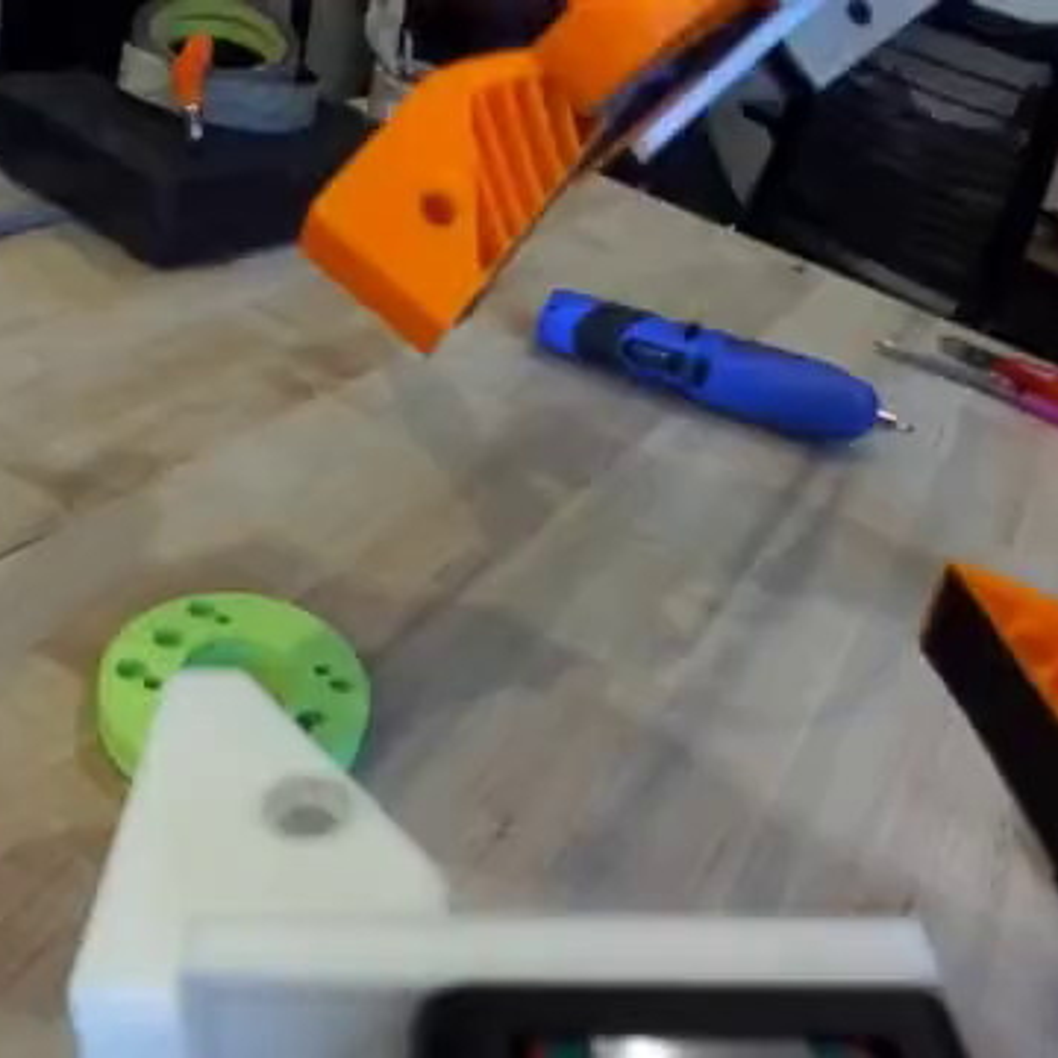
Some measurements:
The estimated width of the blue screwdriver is 0.042 m.
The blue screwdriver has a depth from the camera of 0.614 m.
